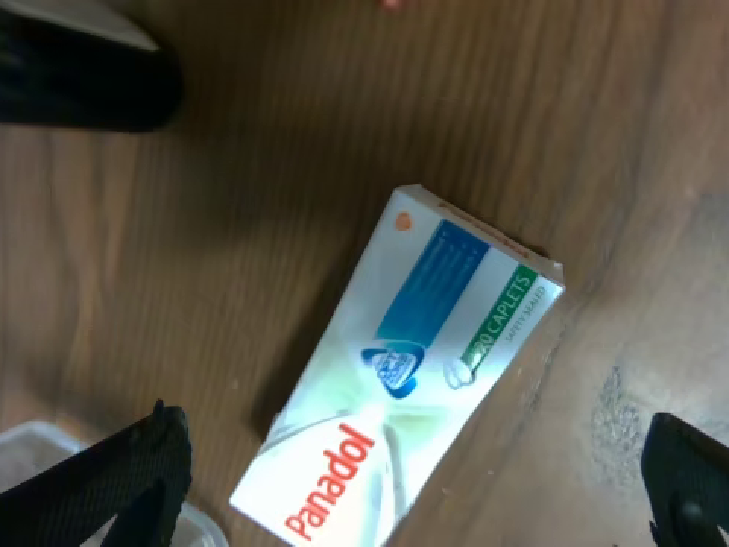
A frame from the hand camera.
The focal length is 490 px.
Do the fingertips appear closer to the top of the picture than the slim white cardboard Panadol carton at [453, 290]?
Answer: No.
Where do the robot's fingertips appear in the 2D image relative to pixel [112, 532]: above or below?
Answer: Above.
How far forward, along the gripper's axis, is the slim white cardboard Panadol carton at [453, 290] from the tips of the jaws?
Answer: About 4.3 centimetres.
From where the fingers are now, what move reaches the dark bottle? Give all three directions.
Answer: Left: 9.2 centimetres / up: 6.8 centimetres / forward: 5.9 centimetres.
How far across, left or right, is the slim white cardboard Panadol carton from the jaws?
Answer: Right: 1.0 centimetres.
